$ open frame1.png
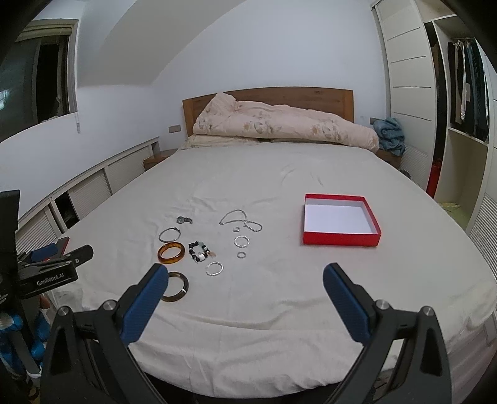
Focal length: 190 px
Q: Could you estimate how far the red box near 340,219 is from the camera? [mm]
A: Approximately 505 mm.
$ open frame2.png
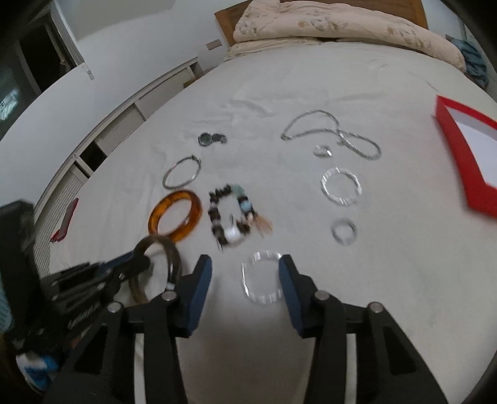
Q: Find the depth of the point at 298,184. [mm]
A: The camera is 179 mm from the point at 298,184.
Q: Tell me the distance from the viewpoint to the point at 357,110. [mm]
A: 223 mm from the camera.
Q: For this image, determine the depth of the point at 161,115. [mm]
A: 602 mm from the camera.
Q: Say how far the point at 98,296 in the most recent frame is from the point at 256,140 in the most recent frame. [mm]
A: Looks like 252 mm.
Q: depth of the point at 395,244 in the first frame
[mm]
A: Roughly 382 mm.
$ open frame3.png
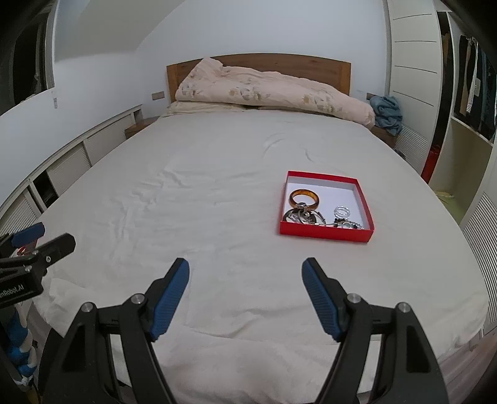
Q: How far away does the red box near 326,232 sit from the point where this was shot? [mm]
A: It's about 350 mm away.
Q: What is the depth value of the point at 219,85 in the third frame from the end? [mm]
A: Its depth is about 1695 mm.
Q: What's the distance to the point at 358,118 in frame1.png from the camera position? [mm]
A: The depth is 1613 mm.
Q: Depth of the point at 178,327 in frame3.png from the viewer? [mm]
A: It's 242 mm away.
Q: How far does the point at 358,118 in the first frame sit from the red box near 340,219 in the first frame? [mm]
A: About 1761 mm apart.
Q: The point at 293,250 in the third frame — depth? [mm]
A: Close to 352 mm.
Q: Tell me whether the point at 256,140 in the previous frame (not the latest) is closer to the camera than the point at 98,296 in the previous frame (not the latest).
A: no
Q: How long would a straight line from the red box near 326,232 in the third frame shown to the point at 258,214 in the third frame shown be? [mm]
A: They're about 156 mm apart.
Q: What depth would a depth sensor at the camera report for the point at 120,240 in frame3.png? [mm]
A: 382 mm from the camera.
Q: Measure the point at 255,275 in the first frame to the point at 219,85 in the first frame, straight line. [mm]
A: 1977 mm or so.
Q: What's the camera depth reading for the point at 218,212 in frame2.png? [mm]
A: The camera is 194 mm from the point at 218,212 in frame2.png.
